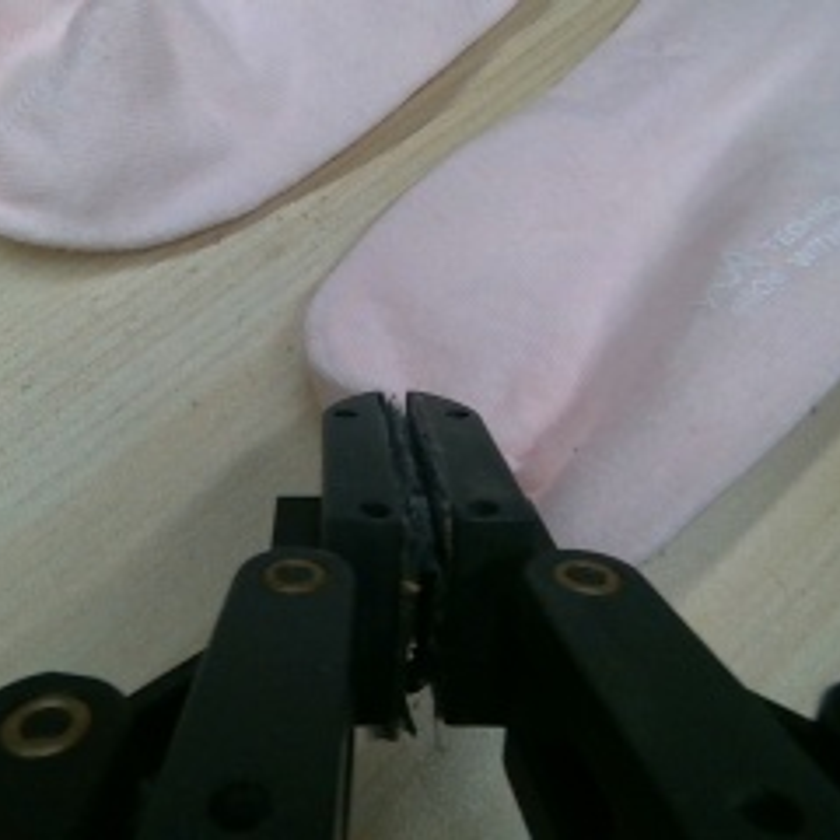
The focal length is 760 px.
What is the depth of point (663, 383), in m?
0.098
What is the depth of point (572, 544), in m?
0.094
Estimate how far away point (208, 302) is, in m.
0.123
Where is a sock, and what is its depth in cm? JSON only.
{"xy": [656, 257], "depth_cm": 10.9}
